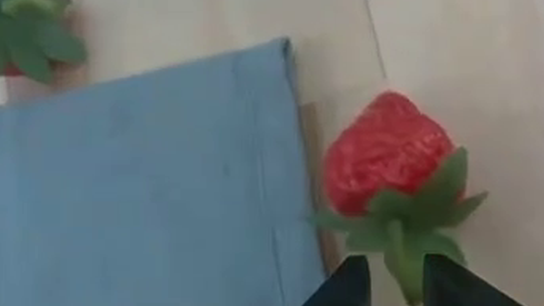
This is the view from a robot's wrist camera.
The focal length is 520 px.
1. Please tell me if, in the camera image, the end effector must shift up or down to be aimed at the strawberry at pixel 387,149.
up
